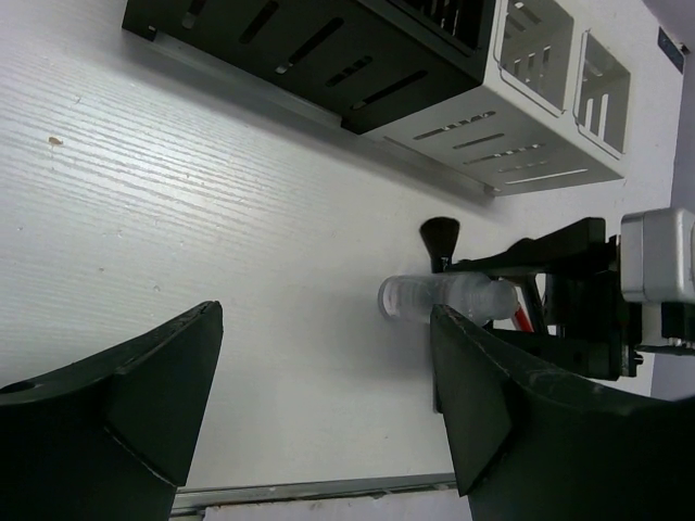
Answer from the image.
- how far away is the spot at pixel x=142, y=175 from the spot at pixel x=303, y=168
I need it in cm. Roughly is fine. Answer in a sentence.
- The 3D distance between the spot at pixel x=303, y=168 and the spot at pixel x=142, y=175 comes to 12 cm.
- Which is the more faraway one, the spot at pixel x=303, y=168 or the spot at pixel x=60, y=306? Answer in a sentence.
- Between the spot at pixel x=60, y=306 and the spot at pixel x=303, y=168, the one that lies farther from the camera is the spot at pixel x=303, y=168.
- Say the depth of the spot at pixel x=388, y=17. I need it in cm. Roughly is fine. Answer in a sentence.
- The range from the camera to the spot at pixel x=388, y=17 is 22 cm.
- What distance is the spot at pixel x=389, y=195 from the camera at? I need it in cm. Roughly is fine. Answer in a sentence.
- The camera's distance to the spot at pixel x=389, y=195 comes out to 38 cm.
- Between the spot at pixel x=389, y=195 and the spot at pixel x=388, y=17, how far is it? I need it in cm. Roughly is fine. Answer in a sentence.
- The vector from the spot at pixel x=388, y=17 to the spot at pixel x=389, y=195 has a length of 18 cm.
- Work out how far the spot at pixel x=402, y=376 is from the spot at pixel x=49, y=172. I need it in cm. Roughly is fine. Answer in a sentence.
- As the crow flies, the spot at pixel x=402, y=376 to the spot at pixel x=49, y=172 is 32 cm.
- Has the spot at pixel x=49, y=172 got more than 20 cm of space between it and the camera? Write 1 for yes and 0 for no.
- 1
